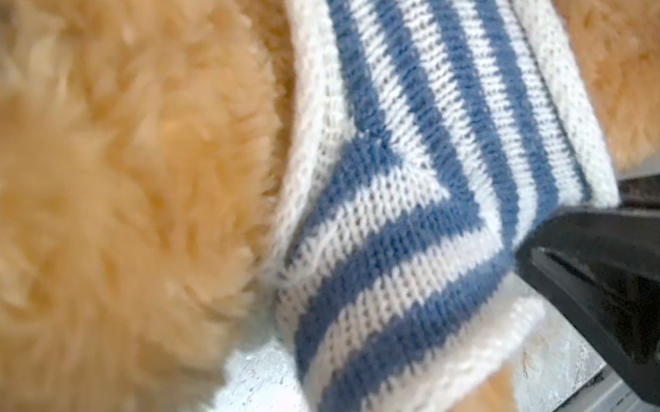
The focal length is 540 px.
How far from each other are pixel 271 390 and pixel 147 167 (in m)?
0.136

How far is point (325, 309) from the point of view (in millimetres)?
95

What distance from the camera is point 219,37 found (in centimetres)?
8.5

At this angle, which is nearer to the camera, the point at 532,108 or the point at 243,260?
the point at 243,260

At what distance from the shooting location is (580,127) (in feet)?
0.416

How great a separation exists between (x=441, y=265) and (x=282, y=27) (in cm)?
5.0

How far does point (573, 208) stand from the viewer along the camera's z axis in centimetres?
14.4

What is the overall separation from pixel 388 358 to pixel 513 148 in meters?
0.058

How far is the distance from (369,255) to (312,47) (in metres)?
0.037

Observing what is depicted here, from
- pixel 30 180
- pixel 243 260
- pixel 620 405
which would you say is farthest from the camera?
pixel 620 405

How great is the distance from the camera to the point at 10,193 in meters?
0.069

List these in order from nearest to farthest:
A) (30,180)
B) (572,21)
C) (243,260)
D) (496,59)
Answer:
(30,180)
(243,260)
(496,59)
(572,21)

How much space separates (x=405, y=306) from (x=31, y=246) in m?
0.053

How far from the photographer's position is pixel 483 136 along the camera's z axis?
0.374ft

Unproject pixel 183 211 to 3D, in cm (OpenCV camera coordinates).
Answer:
(-2.0, 0.0, 8.1)

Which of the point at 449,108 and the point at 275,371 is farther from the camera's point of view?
the point at 275,371

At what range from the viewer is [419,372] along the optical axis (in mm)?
83

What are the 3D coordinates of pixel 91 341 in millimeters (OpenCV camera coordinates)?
(-30, 16, 75)

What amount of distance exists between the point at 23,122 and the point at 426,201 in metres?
0.063

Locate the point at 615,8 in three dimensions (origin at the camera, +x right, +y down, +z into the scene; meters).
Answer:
(0.079, -0.051, 0.137)

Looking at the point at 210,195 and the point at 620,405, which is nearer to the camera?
the point at 210,195

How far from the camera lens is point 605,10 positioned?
0.138 meters

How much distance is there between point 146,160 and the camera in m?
0.077
